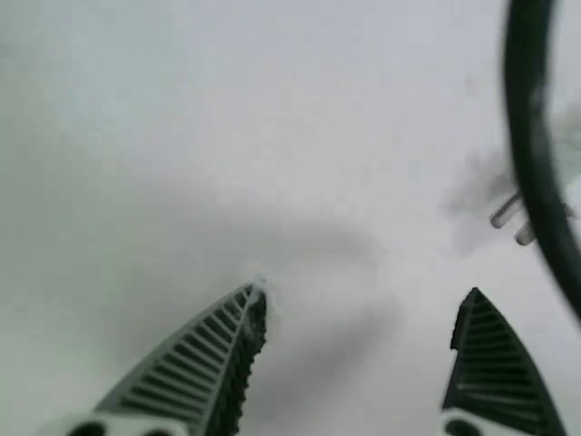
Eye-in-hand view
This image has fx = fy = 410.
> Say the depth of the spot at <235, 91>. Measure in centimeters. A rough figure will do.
approx. 13 centimeters
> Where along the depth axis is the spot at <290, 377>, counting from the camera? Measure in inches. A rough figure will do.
approx. 7 inches
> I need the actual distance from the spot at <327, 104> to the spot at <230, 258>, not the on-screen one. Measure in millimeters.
approx. 65 millimeters
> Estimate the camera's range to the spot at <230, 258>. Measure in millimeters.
approx. 152 millimeters
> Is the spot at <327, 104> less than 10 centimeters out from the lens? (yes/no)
no
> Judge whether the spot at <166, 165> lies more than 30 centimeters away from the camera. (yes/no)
no
